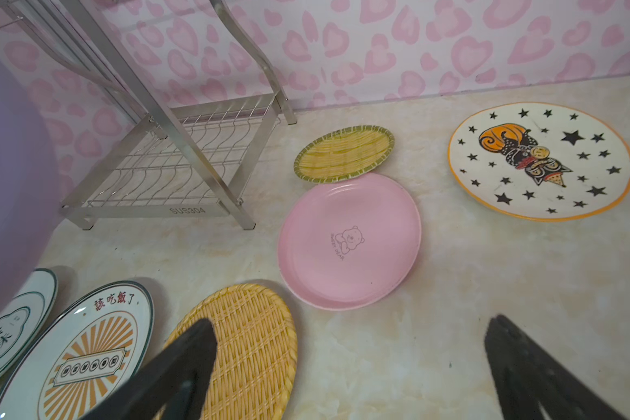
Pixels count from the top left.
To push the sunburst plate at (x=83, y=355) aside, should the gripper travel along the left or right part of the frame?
left
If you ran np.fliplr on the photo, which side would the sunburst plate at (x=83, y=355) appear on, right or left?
right
